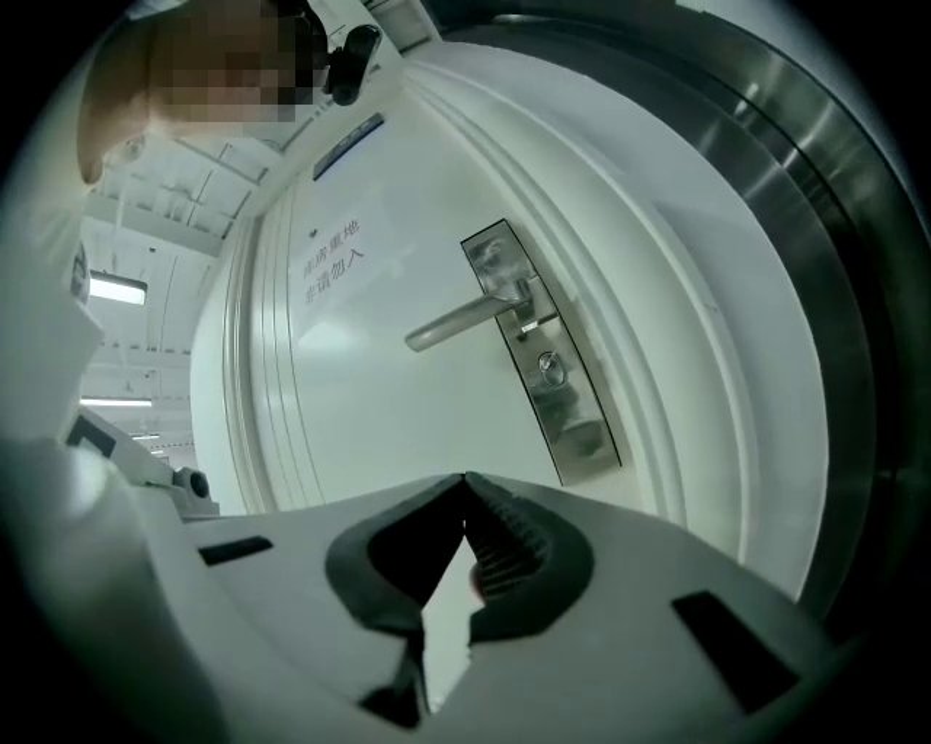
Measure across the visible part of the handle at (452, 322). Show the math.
Actual size: about 13.0 cm
Edge pixels: (406, 344), (528, 288)
Size in pixels = sqrt((528 - 406)^2 + (344 - 288)^2) = 134 px
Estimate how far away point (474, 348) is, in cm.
26.6
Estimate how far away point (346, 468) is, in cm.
33.4
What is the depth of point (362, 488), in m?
0.319
